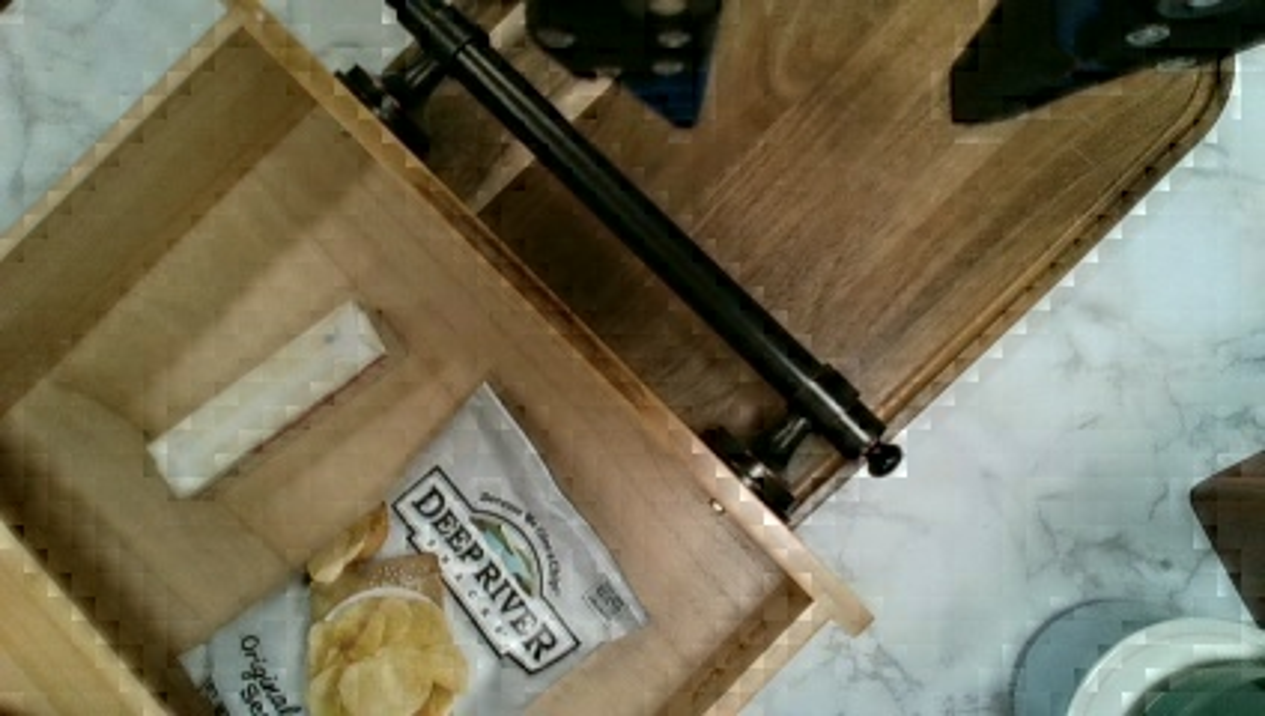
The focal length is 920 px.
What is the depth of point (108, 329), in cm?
45.8
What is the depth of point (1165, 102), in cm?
44.6
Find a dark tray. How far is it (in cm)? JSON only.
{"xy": [893, 192], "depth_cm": 45.3}
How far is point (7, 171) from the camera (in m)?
0.50
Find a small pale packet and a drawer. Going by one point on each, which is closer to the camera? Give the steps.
Small pale packet: pixel (261, 395), depth ≈ 41.4 cm
Drawer: pixel (222, 281), depth ≈ 45.7 cm
Comparison: 41.4 < 45.7
Answer: small pale packet
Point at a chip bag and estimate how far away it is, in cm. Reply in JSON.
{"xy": [463, 595], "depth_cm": 40.2}
